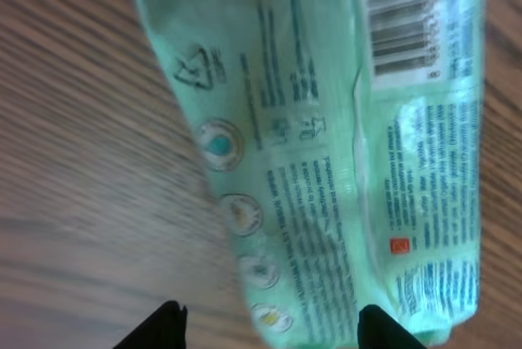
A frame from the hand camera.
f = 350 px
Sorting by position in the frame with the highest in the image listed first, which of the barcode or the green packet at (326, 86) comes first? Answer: The barcode.
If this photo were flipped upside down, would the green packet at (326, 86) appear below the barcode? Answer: No.
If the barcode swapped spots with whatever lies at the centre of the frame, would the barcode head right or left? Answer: Left.
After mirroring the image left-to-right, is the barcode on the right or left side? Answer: Left.
